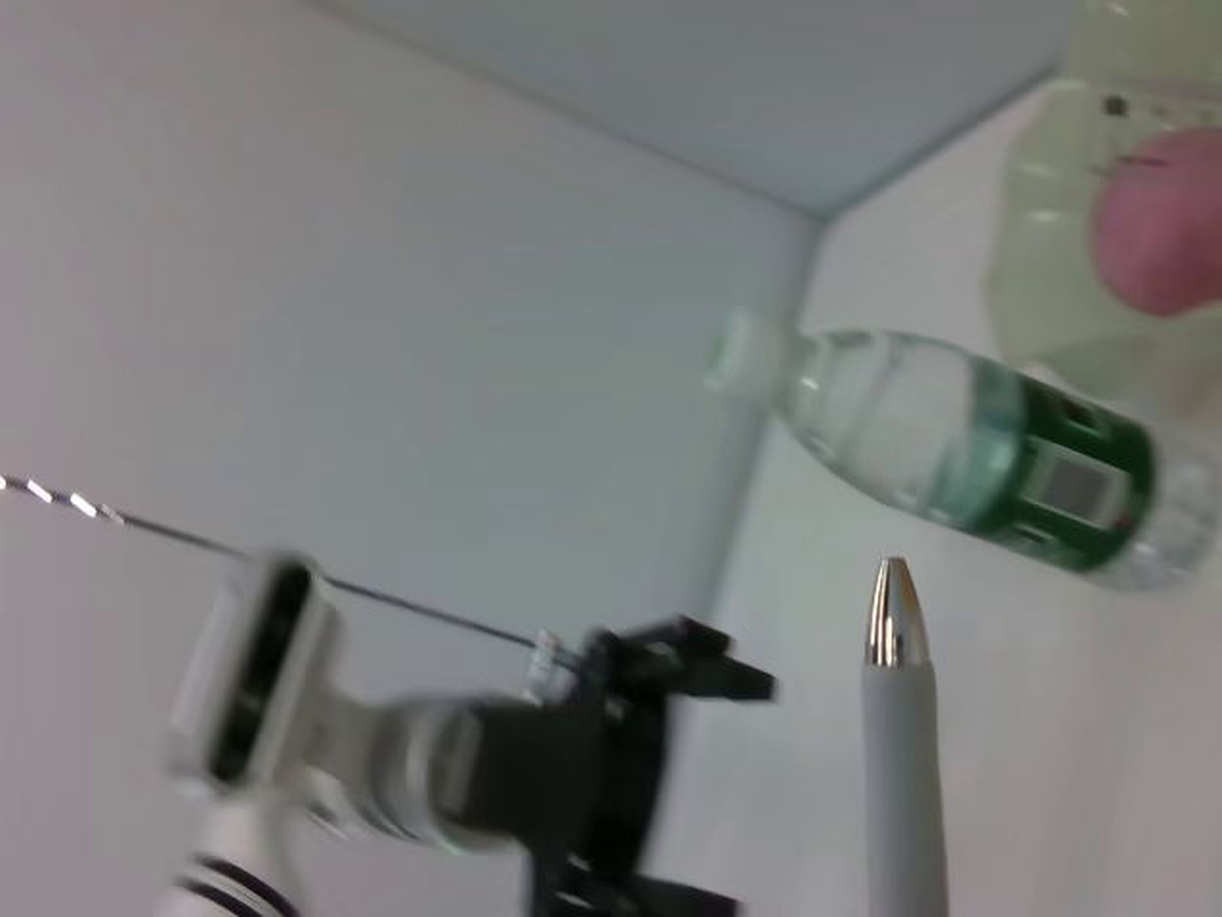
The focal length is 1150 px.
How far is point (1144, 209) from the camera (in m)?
0.401
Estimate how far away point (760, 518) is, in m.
0.834
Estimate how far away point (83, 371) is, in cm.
78.4
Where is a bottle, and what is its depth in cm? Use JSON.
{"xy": [951, 438], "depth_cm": 37.9}
